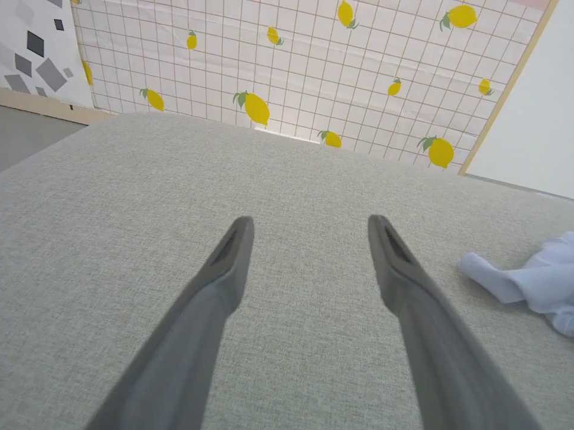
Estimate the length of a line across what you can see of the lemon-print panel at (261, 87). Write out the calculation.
Physical size ≈ 127.7 cm
Opposite edges: (91, 87), (511, 87)
Size in pixels = 511 − 91 = 420 px
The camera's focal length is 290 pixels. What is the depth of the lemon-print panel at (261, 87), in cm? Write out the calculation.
Distance = focal length × physical size / size in pixels = 290 × 127.7 / 420 = 88.2 cm
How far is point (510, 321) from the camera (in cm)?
20.9
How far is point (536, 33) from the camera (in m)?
0.699
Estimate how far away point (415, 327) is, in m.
0.067
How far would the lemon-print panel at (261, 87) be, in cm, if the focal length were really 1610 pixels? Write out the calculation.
Distance = focal length × physical size / size in pixels = 1610 × 127.7 / 420 = 489.5 cm
